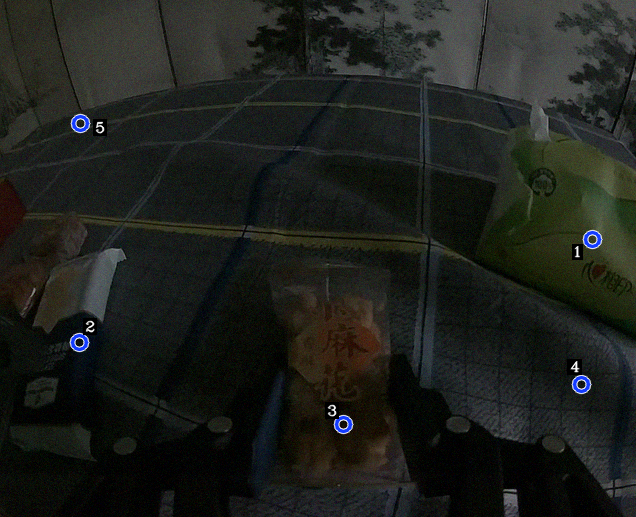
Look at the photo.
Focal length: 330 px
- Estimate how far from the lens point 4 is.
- Approx. 10.1 centimetres
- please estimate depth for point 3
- Approx. 9.4 centimetres
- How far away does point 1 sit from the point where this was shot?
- Approx. 10.8 centimetres
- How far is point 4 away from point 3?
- Approx. 11.0 centimetres
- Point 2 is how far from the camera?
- Approx. 12.6 centimetres
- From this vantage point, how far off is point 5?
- Approx. 46.4 centimetres
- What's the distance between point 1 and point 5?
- Approx. 73.0 centimetres
